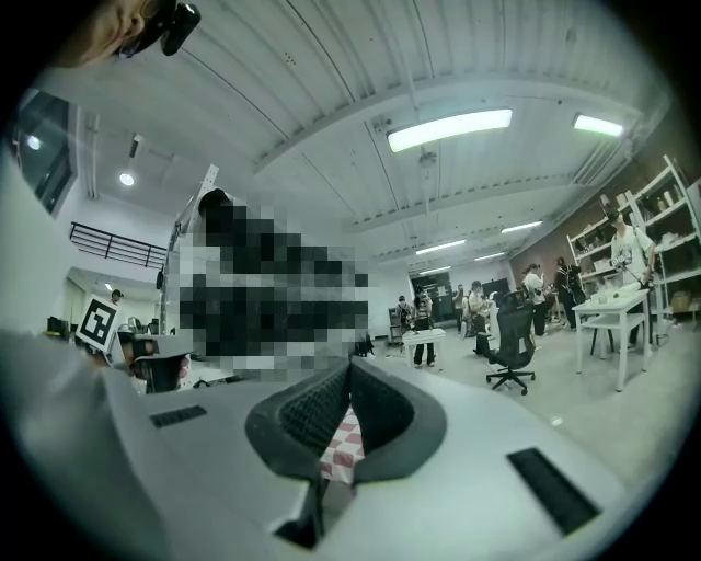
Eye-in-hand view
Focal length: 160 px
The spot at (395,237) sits 12.2 ft from the camera.
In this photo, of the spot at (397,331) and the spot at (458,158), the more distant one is the spot at (397,331).
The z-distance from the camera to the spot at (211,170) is 2.0 ft.
